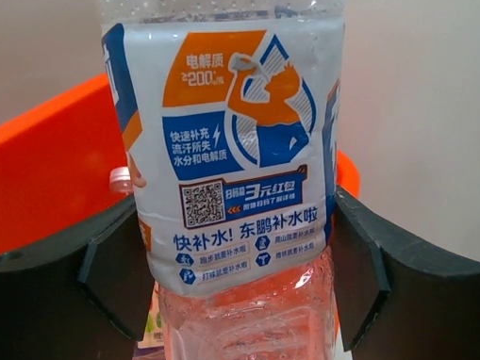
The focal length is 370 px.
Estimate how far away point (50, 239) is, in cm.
8.8
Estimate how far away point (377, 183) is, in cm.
59.8
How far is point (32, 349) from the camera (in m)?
0.065
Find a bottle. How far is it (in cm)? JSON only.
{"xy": [223, 23], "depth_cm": 8.9}
